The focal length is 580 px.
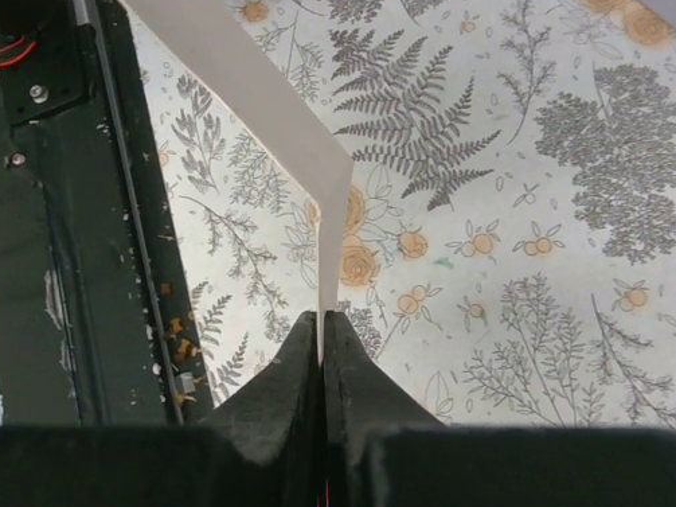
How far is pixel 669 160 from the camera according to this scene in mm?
362

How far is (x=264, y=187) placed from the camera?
0.41m

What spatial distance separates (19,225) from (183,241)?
0.438 ft

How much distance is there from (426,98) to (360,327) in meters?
0.16

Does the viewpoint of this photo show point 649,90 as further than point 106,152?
No

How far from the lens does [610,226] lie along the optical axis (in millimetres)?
359

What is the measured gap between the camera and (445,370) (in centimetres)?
35.7

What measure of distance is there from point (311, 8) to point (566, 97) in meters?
0.20

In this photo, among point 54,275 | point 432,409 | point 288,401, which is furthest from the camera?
point 54,275

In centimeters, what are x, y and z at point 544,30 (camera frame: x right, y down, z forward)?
(14.1, -15.2, 39.7)

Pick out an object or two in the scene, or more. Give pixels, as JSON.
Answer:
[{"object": "letter", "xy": [208, 58]}]

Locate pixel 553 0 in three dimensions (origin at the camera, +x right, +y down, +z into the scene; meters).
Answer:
(0.148, -0.174, 0.401)

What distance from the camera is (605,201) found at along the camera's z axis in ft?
1.19

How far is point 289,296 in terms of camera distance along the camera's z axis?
38.5cm

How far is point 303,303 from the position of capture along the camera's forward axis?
1.253 ft

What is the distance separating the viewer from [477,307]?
1.188 ft

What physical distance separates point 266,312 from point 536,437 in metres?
0.36

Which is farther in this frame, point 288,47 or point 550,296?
point 288,47
